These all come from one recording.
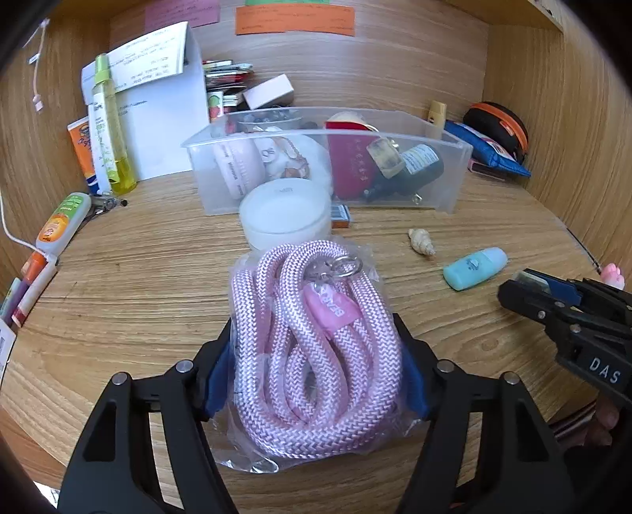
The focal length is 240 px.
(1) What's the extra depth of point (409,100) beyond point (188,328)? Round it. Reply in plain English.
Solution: The range offset of point (409,100) beyond point (188,328) is 27 centimetres.
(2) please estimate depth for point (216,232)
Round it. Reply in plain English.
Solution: From the lens, point (216,232) is about 19 centimetres away.
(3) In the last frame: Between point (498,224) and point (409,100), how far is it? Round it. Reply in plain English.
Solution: Measured point to point, point (409,100) and point (498,224) are 32 centimetres apart.
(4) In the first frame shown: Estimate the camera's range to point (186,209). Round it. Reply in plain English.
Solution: Relative to the camera, point (186,209) sits at a depth of 22 centimetres.
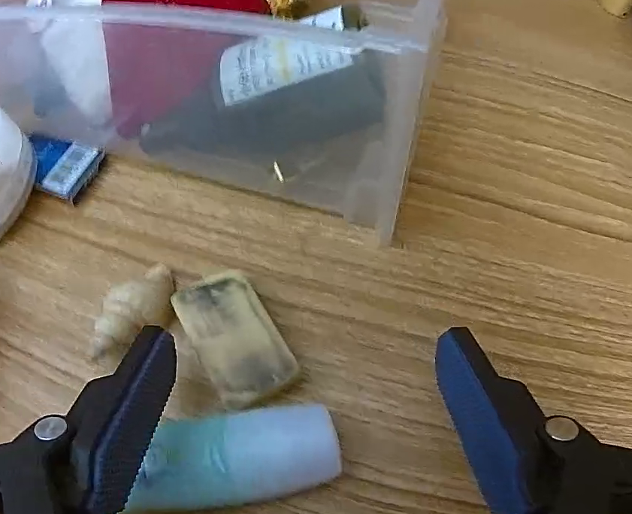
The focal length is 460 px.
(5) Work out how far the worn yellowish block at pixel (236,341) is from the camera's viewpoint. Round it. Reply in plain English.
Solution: From where the picture was taken, the worn yellowish block at pixel (236,341) is about 13 centimetres away.
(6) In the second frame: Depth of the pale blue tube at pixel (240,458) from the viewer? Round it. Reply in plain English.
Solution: The distance from the camera to the pale blue tube at pixel (240,458) is 11 centimetres.
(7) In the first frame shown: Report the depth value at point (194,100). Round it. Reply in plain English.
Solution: The estimated depth of point (194,100) from the camera is 24 centimetres.
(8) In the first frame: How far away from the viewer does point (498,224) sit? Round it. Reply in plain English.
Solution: Point (498,224) lies at roughly 22 centimetres from the camera.
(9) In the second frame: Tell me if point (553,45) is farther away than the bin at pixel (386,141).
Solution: Yes.
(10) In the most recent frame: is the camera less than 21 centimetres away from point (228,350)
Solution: Yes.
